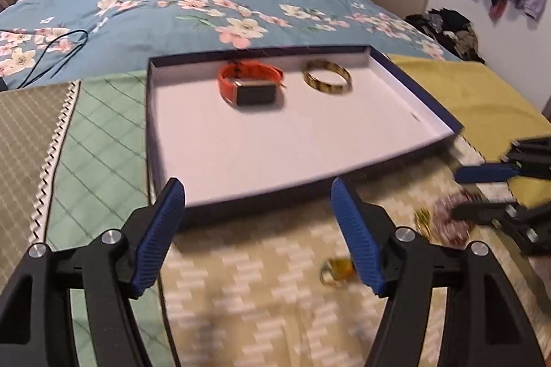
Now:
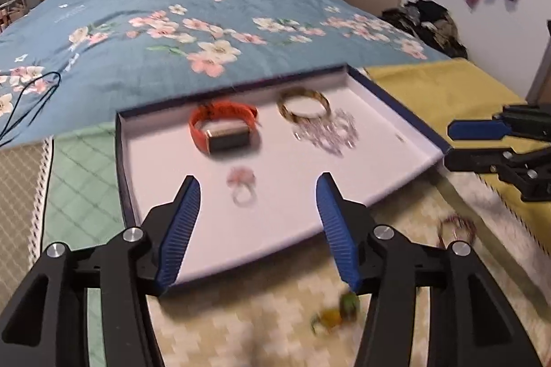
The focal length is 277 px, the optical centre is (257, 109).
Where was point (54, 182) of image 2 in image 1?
[77, 118]
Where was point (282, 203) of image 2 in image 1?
[301, 154]
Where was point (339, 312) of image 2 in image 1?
[351, 262]
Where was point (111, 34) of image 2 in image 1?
[141, 2]
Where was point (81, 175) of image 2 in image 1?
[105, 113]
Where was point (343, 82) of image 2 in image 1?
[365, 63]
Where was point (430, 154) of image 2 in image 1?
[441, 132]
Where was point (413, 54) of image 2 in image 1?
[432, 55]
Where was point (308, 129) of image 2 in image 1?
[330, 96]
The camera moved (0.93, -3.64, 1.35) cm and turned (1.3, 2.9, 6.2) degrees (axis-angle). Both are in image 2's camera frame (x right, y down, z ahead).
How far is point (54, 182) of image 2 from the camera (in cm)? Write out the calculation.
In image 1: (77, 118)
Lens distortion: too large to triangulate
Depth ≈ 20.7 cm
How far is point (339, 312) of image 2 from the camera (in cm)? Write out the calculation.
In image 1: (351, 262)
Lens distortion: too large to triangulate
Depth ≈ 13.6 cm
